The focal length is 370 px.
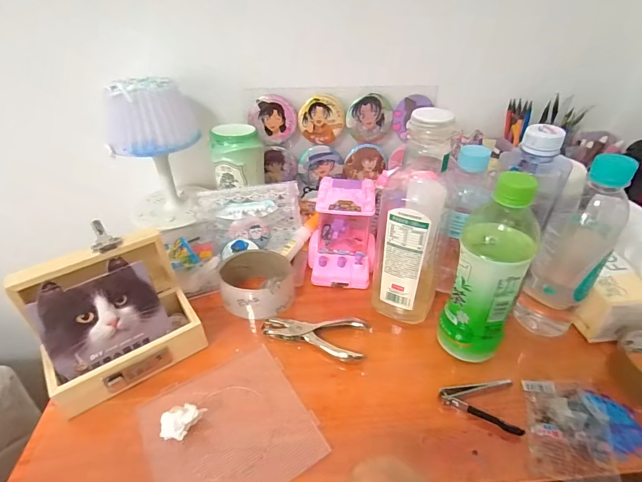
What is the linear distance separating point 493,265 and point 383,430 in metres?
0.189

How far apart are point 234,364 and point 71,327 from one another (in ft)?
0.541

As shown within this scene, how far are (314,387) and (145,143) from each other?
348 mm

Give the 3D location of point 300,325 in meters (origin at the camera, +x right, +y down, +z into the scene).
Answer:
(-0.025, 0.101, 0.435)

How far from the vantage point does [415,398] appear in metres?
0.380

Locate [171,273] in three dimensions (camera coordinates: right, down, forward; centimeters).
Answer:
(-18.2, 3.9, 44.4)

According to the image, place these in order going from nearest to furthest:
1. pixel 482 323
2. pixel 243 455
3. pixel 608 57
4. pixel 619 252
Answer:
1. pixel 243 455
2. pixel 482 323
3. pixel 619 252
4. pixel 608 57

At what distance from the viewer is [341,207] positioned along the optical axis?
1.514ft

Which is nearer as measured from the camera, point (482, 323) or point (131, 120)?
point (482, 323)

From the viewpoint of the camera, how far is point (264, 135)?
557 millimetres

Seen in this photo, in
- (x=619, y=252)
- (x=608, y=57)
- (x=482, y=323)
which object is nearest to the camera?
(x=482, y=323)

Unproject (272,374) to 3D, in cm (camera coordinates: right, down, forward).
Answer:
(-5.3, 14.6, 39.9)

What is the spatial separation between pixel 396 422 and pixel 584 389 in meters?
0.201

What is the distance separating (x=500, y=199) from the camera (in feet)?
1.028

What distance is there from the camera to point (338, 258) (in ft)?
1.651

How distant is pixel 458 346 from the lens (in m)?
0.413

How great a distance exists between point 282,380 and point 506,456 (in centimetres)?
22.5

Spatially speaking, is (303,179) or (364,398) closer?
(364,398)

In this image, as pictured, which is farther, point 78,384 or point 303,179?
point 303,179

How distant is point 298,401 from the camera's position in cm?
37.3

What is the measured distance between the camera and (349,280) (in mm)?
500

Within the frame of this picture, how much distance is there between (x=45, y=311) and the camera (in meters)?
0.351

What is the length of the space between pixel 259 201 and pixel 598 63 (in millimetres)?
584
